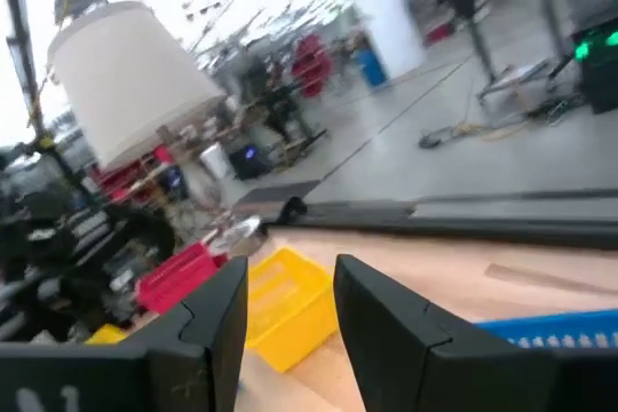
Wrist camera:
1. Give me the in-plane correction for aiming the gripper at the blue basket near (581, 330).
right by 6.6 inches / down by 3.1 inches
2. fingers to the yellow basket near (284, 326) how far
10.6 inches
3. After going 5 inches forward, am I still short of the blue basket near (581, 330)? Write 1 for yes and 0 for no.
0
